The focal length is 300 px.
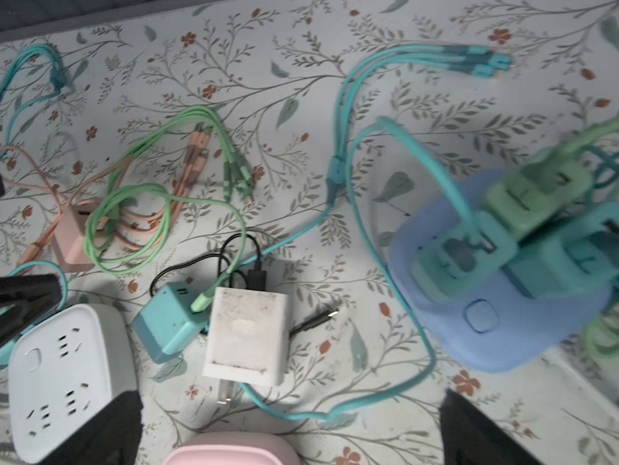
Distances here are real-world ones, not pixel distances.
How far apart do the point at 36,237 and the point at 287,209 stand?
0.915 ft

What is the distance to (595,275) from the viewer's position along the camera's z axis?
133mm

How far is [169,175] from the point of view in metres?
0.290

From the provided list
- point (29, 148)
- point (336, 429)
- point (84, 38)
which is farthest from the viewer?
point (84, 38)

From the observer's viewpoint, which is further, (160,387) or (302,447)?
(160,387)

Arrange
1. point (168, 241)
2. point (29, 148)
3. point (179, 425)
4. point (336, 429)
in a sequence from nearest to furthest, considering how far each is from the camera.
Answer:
point (336, 429) < point (179, 425) < point (168, 241) < point (29, 148)

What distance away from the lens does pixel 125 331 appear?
25.6 cm

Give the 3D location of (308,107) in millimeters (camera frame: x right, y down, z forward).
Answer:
(-2, -105, 275)

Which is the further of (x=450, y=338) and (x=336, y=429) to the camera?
(x=336, y=429)

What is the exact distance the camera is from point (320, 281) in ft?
0.772

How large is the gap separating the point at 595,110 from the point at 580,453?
0.207 meters

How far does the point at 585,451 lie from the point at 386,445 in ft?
0.358

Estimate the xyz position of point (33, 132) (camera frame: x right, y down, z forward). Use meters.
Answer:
(-0.336, -0.114, 0.347)

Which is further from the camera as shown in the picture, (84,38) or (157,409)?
(84,38)

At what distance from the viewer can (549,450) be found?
0.603ft

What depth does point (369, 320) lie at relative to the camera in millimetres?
221

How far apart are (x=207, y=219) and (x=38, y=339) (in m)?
0.168

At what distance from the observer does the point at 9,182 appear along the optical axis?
333 millimetres

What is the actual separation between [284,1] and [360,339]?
0.314m

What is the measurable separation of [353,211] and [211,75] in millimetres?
203

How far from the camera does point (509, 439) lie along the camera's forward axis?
74 millimetres

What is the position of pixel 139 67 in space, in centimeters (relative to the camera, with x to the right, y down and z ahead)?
(-19.4, -17.5, 33.4)

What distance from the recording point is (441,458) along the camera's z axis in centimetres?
19.3
